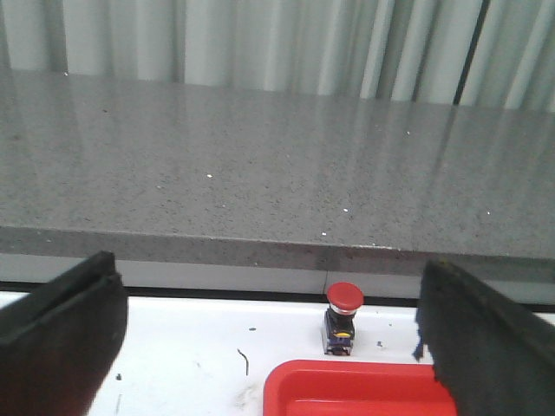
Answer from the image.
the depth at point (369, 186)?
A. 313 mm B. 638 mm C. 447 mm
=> B
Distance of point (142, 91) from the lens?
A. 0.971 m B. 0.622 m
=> A
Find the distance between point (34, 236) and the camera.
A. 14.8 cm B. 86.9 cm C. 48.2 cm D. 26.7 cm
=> C
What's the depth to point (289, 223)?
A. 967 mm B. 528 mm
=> B
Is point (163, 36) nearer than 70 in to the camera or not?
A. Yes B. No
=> A
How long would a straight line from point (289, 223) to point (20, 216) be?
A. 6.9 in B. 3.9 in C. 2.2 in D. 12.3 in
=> D
